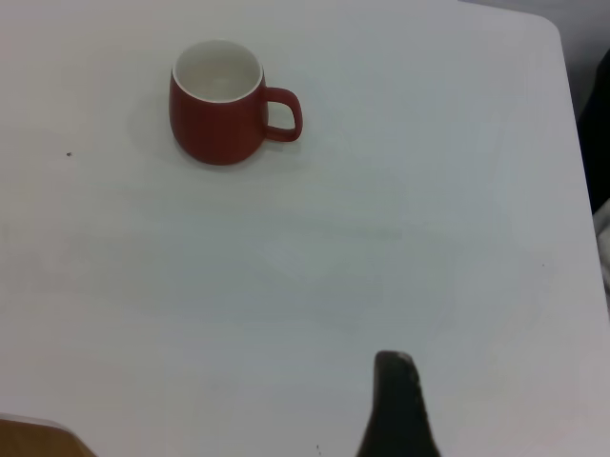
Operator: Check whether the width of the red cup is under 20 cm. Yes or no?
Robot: yes
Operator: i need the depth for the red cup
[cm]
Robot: 58.7 cm
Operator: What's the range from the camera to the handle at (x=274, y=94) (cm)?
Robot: 54.7 cm
